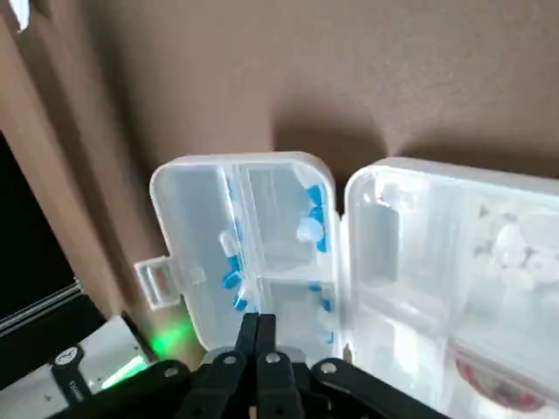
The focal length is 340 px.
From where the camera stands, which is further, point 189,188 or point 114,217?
point 114,217

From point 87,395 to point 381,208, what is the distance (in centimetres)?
71.7

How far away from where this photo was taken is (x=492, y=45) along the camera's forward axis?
84 mm

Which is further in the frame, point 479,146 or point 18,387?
point 18,387

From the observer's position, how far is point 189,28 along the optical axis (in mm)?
165

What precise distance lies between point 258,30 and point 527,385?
0.15 meters

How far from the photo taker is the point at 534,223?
0.08 metres

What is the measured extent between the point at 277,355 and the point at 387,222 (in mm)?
56

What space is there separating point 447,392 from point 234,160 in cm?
11.7

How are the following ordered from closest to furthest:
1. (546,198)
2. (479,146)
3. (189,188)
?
(546,198), (479,146), (189,188)

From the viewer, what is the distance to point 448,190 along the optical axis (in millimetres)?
92

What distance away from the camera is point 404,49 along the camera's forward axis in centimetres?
9.9

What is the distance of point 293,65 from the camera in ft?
0.43

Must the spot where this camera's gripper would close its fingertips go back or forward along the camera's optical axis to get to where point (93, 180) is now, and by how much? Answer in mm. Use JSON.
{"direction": "forward", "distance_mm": 271}

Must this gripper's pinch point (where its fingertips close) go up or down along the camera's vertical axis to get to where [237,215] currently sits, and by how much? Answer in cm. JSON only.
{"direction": "up", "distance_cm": 5.3}

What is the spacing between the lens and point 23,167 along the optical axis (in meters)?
0.93

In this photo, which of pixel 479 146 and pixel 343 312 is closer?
pixel 479 146

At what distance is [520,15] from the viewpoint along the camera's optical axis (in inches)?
3.07

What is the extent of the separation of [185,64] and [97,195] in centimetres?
33.3

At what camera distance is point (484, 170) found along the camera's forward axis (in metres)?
0.09

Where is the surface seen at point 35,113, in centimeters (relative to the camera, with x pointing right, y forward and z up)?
(-37.6, 51.4, 14.9)

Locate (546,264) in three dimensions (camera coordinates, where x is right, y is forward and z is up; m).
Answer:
(0.065, 0.082, -0.013)

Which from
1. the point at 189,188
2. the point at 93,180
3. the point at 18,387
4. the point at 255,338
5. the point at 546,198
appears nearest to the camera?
the point at 546,198

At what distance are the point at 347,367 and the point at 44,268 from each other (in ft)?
4.57

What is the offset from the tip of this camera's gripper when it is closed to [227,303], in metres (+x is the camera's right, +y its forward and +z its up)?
(-0.018, 0.015, 0.008)

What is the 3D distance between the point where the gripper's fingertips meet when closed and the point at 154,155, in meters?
0.17

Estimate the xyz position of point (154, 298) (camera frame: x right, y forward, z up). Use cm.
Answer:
(-6.0, 16.0, -4.1)
